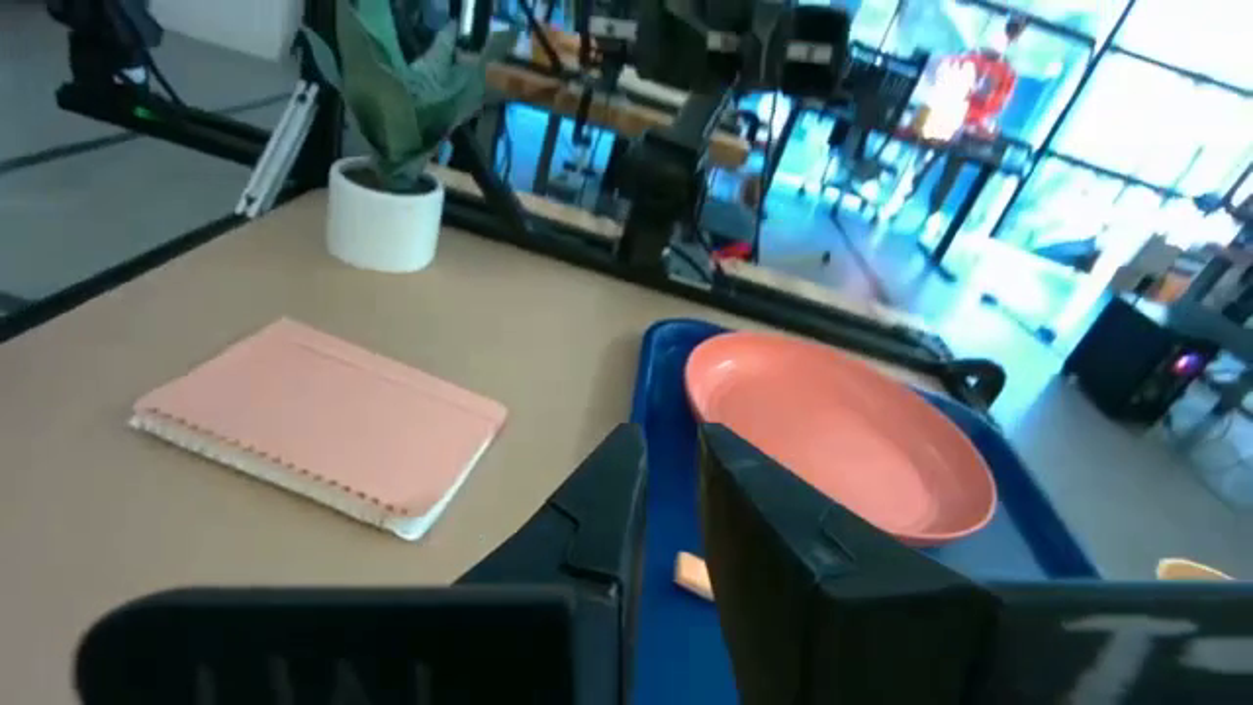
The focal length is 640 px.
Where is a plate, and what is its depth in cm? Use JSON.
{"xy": [811, 404], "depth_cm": 56.4}
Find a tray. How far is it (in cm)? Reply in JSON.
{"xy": [1024, 549], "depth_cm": 47.9}
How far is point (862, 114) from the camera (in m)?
3.517
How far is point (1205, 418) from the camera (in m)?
3.110
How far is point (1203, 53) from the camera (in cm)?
365.6
